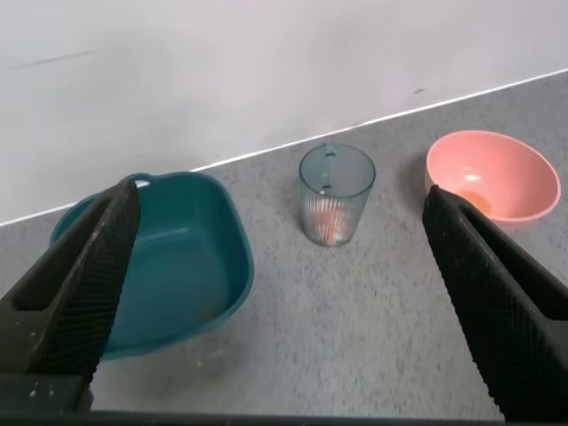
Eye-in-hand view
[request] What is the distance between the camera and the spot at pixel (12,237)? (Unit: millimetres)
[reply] about 505 mm
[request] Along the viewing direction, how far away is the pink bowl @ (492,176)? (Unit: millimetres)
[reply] about 530 mm
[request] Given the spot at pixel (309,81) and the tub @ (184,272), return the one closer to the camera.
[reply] the tub @ (184,272)
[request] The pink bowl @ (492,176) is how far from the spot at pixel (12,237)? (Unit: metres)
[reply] about 0.665 m
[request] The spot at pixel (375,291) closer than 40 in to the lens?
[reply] yes
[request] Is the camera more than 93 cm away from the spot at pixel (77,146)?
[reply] no
